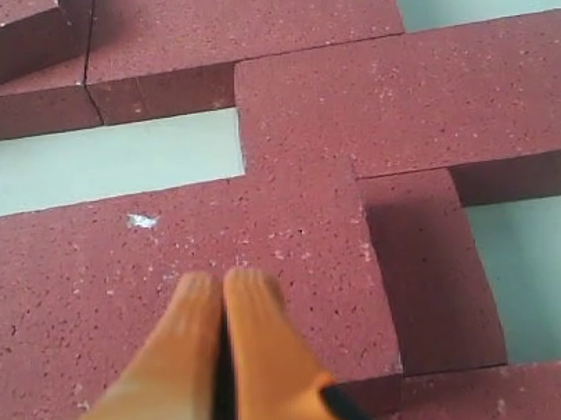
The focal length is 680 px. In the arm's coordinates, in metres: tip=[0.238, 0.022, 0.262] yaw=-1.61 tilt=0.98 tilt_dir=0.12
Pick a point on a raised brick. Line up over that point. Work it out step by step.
Raised brick: pixel (133, 294)
Going straight down, the gripper lands: below the image
Gap right in the image ≈ -0.085 m
Gap up in the image ≈ 0.086 m
Image right, in the arm's axes = (cos(yaw), sin(yaw)) = (cos(-1.61), sin(-1.61)) = (-0.039, -0.999)
Image up, in the arm's axes = (-sin(yaw), cos(yaw)) = (0.999, -0.039)
Move = gap right × image right + gap up × image up = -0.085 × (-0.039, -0.999) + 0.086 × (0.999, -0.039) = (0.089, 0.082) m
Goal = tip + move = (0.238, 0.022) + (0.089, 0.082) = (0.327, 0.104) m
Length of the move = √(0.089² + 0.082²) = 0.121 m
Lined up before moving (within 0.02 m)? 0.121 ≥ 0.02, so no
